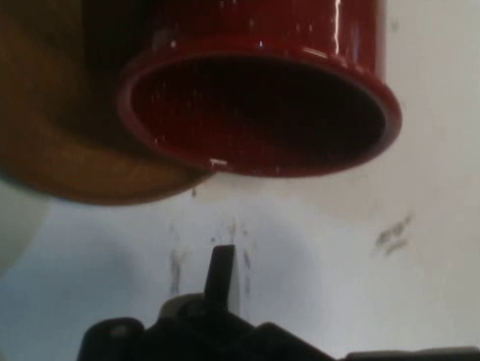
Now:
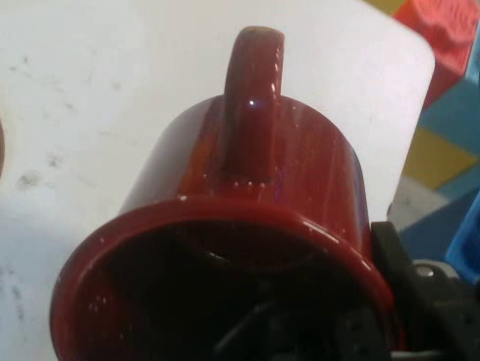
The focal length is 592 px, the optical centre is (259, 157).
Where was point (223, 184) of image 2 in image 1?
moved
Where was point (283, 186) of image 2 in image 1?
moved
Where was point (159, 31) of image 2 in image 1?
out of view
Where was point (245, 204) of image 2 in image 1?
moved
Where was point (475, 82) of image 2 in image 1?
out of view
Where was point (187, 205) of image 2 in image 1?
moved
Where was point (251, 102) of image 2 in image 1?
moved
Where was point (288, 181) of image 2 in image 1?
moved
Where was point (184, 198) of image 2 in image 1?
moved
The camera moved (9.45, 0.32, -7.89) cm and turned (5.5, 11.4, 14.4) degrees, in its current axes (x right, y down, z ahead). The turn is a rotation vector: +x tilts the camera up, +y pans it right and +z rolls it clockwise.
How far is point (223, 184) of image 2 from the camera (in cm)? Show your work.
Same point in image 1: it moved, so can't triangulate
Estimated depth ≈ 13.0 cm
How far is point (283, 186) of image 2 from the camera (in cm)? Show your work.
Same point in image 1: it moved, so can't triangulate
Estimated depth ≈ 13.5 cm
